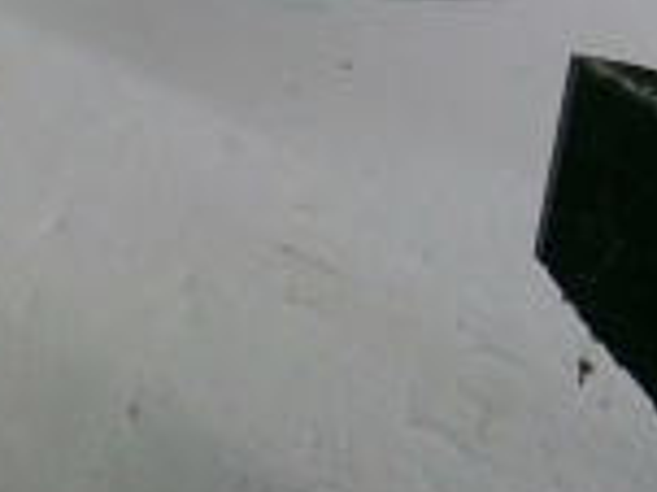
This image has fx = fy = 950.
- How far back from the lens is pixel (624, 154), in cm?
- It's roughly 10.5 centimetres from the lens.
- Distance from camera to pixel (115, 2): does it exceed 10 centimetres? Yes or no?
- yes
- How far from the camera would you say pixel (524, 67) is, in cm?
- About 21.9 centimetres from the camera.
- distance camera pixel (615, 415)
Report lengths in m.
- Its depth is about 0.170 metres.
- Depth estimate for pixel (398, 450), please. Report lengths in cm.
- Depth: 16.0 centimetres.
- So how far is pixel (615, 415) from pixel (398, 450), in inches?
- Best guess: 1.4 inches.
